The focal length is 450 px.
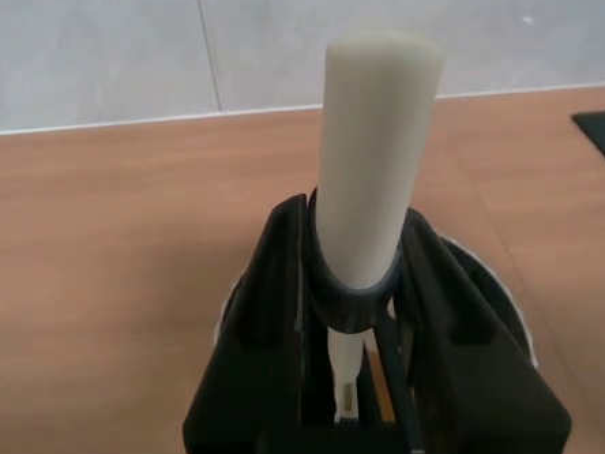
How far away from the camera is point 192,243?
50.3 centimetres

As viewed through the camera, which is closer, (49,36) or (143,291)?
(143,291)

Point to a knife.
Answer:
(378,147)

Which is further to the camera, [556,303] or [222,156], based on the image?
[222,156]

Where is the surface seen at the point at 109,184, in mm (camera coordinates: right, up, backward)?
(-245, 54, -568)

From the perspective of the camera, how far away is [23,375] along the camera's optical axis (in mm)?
394

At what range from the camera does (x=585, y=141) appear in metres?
0.653

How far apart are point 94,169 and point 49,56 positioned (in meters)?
0.168

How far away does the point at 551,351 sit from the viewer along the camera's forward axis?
0.416 meters

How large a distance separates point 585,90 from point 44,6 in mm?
841

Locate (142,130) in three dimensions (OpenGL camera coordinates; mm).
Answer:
(-233, 141, -650)

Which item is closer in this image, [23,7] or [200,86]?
[23,7]

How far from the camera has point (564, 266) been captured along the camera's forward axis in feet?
1.599

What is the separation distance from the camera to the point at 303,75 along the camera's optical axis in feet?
2.176

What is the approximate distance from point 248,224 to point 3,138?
39.8 cm

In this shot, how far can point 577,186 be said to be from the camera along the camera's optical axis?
22.97 inches

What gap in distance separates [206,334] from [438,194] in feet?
1.103

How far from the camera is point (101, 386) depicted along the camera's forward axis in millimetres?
388
